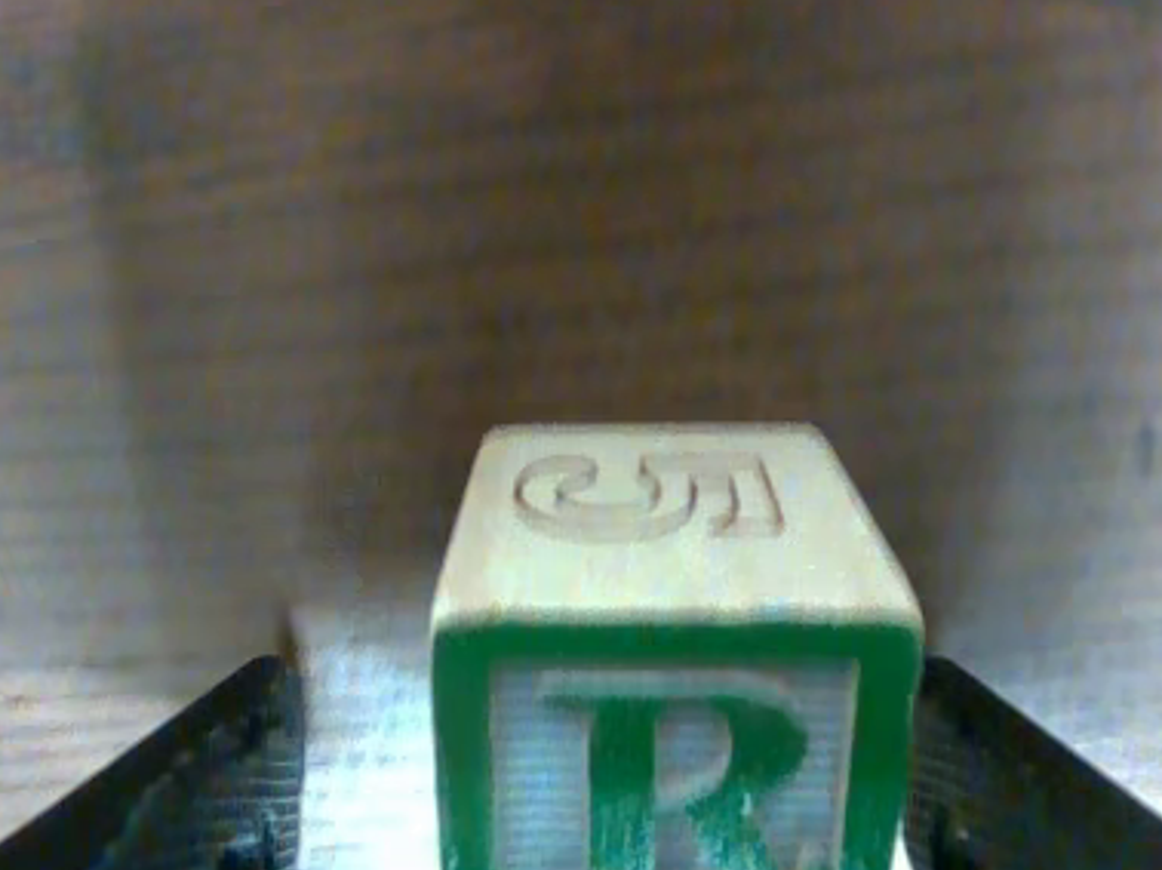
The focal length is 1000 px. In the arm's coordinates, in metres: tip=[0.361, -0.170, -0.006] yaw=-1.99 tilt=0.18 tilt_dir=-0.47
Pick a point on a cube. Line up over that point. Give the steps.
Cube: pixel (680, 619)
Going straight down, the gripper lands at: (578, 708)
Gap right in the image ≈ 0.006 m
Gap up in the image ≈ 0.028 m
Image right, in the arm's axes = (cos(yaw), sin(yaw)) = (cos(-1.99), sin(-1.99)) = (-0.407, -0.913)
Image up, in the arm's axes = (-sin(yaw), cos(yaw)) = (0.913, -0.407)
Move = gap right × image right + gap up × image up = 0.006 × (-0.407, -0.913) + 0.028 × (0.913, -0.407) = (0.023, -0.017) m
New position = tip + move = (0.361, -0.170) + (0.023, -0.017) = (0.384, -0.187) m
Length of the move = √(0.023² + (-0.017)²) = 0.029 m
Lined up already (within 0.02 m)? 0.029 ≥ 0.02, so no
